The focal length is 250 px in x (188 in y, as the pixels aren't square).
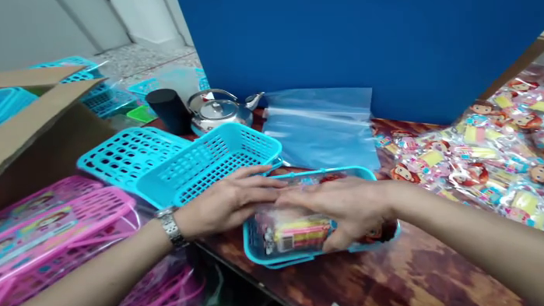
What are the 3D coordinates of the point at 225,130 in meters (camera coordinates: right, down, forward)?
(-0.086, -0.058, 0.479)

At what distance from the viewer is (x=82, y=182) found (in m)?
0.542

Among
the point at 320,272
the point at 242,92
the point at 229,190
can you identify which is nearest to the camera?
the point at 229,190

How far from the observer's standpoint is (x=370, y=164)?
0.504m

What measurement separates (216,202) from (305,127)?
33.5 cm

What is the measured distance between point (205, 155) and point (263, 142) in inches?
4.43

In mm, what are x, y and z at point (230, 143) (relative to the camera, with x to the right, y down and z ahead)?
(-79, -28, 514)

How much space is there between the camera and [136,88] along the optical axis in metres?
0.688

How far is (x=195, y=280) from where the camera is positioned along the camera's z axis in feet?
1.679

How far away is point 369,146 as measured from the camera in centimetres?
52.8

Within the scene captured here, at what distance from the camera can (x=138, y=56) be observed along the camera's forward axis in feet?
6.238

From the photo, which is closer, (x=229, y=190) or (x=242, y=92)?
(x=229, y=190)

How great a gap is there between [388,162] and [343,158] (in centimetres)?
9.5

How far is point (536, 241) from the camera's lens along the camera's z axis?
0.178 m

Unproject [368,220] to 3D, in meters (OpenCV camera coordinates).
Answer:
(0.097, 0.087, 0.253)

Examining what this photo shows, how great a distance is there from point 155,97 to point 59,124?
1.470 feet

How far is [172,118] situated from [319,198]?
412 mm

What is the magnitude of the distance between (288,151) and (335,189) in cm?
26.7

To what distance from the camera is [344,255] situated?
0.413 metres

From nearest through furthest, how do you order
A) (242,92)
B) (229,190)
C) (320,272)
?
(229,190), (320,272), (242,92)

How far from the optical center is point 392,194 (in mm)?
238

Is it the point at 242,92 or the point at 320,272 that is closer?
the point at 320,272
